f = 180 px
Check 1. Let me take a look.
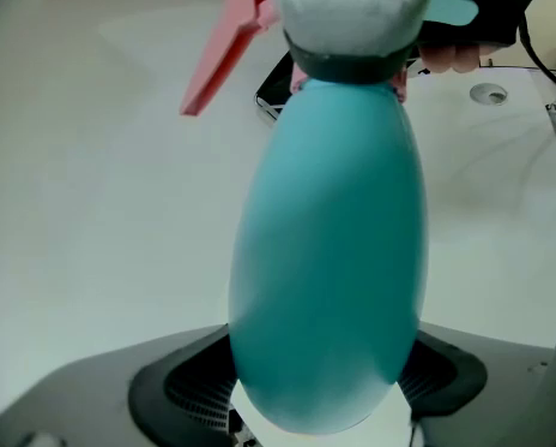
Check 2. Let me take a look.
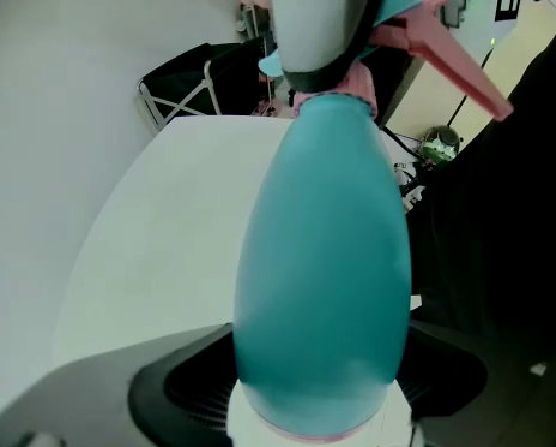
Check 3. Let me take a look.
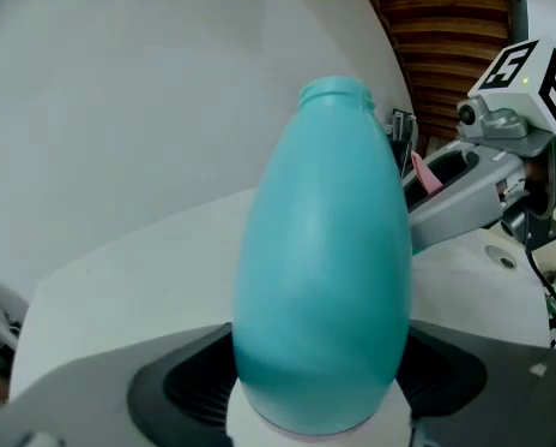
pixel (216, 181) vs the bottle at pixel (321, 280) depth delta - 1.01 meters
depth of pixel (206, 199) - 1.07 meters
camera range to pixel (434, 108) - 1.78 meters
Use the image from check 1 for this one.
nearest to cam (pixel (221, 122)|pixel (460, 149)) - Pixel (460, 149)
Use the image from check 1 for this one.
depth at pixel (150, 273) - 0.89 meters
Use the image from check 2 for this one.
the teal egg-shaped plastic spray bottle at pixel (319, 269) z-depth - 0.06 meters
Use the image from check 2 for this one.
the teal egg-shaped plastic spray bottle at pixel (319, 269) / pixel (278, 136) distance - 0.39 meters
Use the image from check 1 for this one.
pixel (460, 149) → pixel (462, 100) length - 0.11 meters
